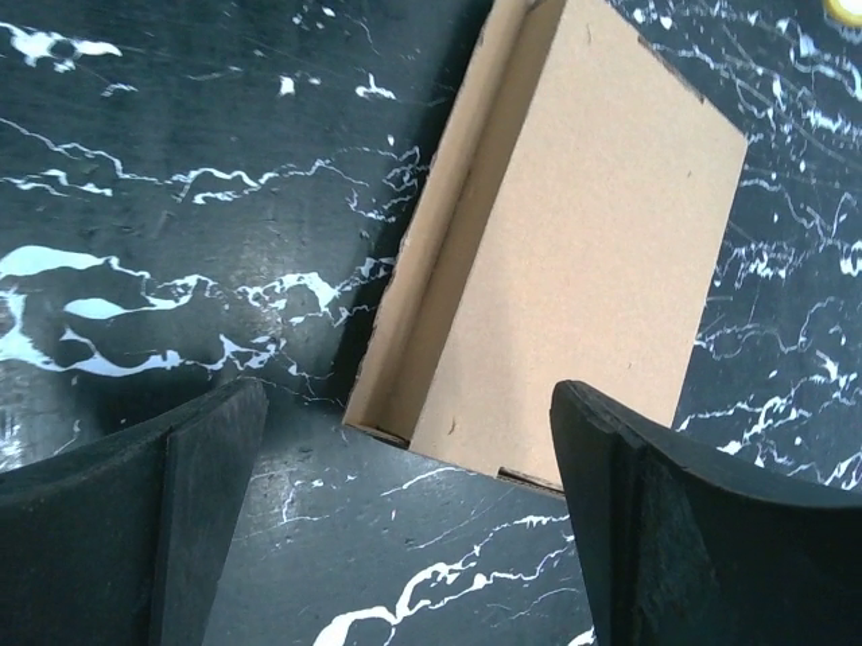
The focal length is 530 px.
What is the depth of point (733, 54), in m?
0.32
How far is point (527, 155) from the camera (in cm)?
20.2
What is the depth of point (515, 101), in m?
0.21
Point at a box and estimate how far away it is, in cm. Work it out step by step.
Pixel: (560, 245)
Edge pixels: (490, 474), (633, 30)
Apparent size = √((633 − 490)² + (474 − 30)²) = 466 px
Actual size ≈ 19.8 cm
Depth = focal length × actual size ÷ apparent size = 530 × 19.8 ÷ 466 = 22.5 cm
